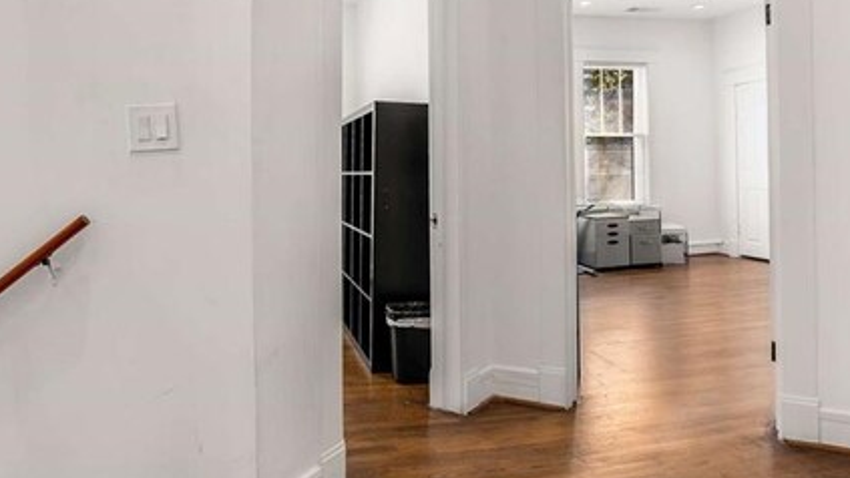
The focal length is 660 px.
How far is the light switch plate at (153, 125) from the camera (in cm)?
179.1
